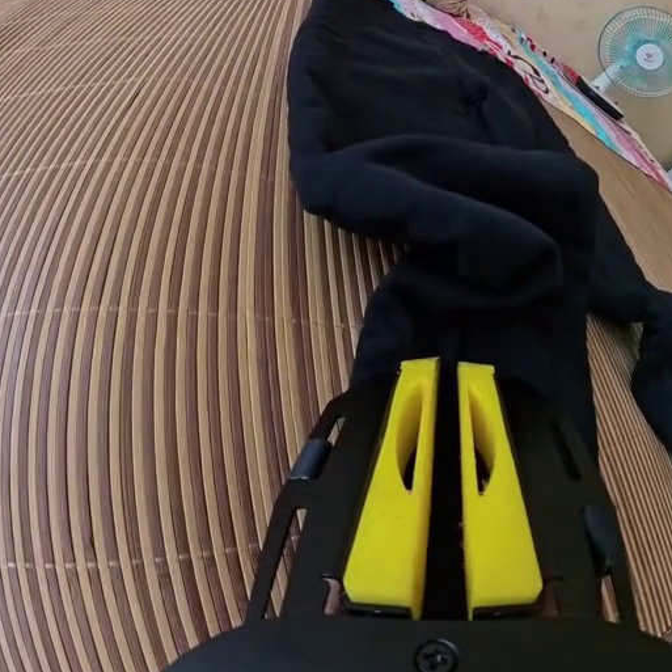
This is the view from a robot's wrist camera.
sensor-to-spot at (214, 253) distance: 19.6 cm
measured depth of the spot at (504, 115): 40.8 cm
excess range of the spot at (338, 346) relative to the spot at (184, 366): 2.8 cm
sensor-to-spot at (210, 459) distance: 14.5 cm
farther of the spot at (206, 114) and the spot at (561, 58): the spot at (561, 58)
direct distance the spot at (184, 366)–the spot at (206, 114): 20.3 cm
